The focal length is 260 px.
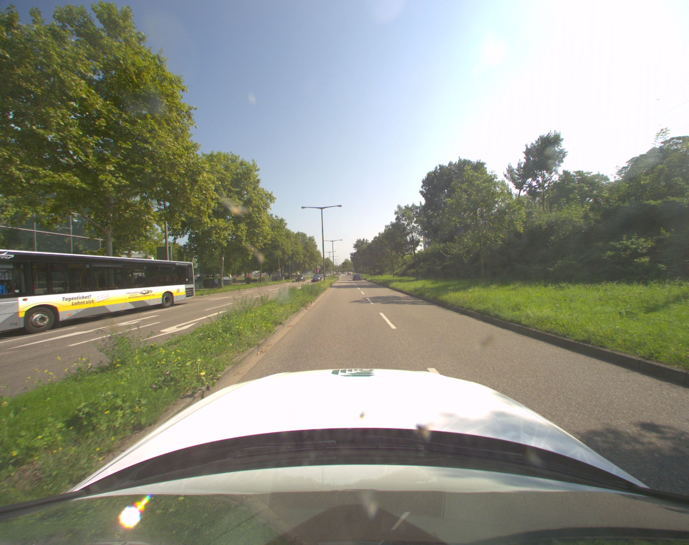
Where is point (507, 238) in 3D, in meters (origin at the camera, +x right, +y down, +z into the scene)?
(11.40, -2.31, 18.58)

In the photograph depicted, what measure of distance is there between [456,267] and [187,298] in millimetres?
22199

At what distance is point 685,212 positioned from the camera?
1102cm

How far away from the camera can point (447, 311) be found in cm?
1005

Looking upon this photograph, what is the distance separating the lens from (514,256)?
1884cm

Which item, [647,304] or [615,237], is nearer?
[647,304]

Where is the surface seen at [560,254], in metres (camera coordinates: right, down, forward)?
(12.06, -0.95, 14.72)

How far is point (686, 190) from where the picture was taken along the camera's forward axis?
11.8 m

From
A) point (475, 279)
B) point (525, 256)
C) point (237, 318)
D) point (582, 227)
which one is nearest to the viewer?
point (237, 318)

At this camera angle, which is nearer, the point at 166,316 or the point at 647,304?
the point at 647,304

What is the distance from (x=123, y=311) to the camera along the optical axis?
11.5 meters

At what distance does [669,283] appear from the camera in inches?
353

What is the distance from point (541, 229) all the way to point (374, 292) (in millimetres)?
11890

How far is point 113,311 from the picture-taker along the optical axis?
11.2 m

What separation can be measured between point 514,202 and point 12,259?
20.2m

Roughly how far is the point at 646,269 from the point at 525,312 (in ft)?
24.5

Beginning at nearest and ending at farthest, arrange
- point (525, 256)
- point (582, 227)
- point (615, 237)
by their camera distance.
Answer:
point (615, 237) → point (582, 227) → point (525, 256)

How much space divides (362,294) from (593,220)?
44.4 feet

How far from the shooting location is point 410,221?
29.2 m

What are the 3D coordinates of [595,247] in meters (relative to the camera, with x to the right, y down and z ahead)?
(12.07, -1.13, 12.67)

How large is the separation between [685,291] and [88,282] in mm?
21879

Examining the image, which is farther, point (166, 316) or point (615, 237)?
point (615, 237)

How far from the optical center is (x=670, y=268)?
30.8 ft
